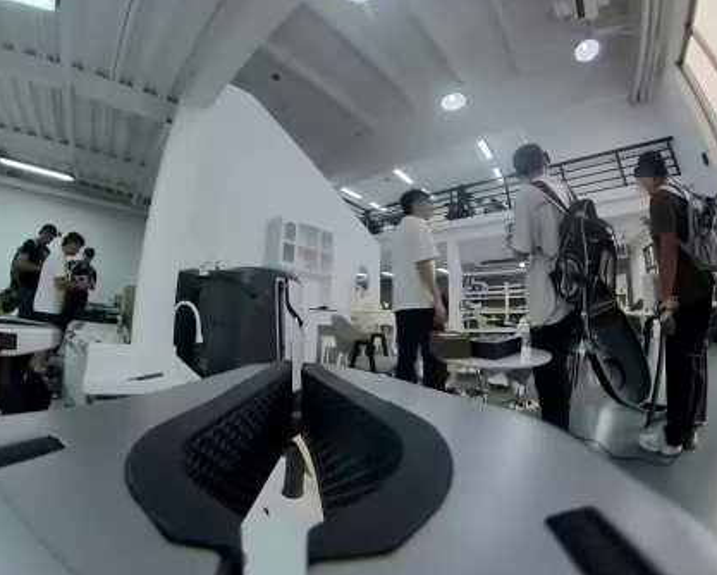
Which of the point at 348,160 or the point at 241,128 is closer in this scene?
the point at 241,128

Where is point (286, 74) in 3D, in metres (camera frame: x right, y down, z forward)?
(-1.312, -4.342, 4.059)

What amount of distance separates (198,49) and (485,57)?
5472 millimetres

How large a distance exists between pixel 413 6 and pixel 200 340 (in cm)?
545.5

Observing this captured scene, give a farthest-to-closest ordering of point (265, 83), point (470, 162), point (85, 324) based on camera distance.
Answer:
point (470, 162) > point (265, 83) > point (85, 324)

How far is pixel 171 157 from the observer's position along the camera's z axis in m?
1.29

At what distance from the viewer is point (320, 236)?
339.2cm

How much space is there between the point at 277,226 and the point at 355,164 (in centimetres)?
482.2

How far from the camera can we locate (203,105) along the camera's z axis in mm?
1390

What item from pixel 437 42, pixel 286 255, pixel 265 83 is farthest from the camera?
pixel 265 83

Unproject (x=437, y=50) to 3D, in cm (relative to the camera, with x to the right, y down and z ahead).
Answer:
(183.1, -444.3, 383.9)

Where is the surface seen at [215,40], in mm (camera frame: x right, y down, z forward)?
(-773, -1428, 925)

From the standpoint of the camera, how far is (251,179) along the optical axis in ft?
8.67

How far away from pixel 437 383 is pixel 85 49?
134.50 inches

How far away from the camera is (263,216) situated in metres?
2.80

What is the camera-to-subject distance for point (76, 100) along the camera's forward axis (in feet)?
3.60

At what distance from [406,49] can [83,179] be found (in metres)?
6.34

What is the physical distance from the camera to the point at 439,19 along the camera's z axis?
309.8cm

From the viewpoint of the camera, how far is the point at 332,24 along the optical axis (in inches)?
125.87

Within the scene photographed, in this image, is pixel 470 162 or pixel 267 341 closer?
pixel 267 341

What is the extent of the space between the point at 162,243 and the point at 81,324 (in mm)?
940

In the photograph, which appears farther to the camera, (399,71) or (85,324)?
(399,71)

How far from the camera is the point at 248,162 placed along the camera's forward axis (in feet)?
8.47
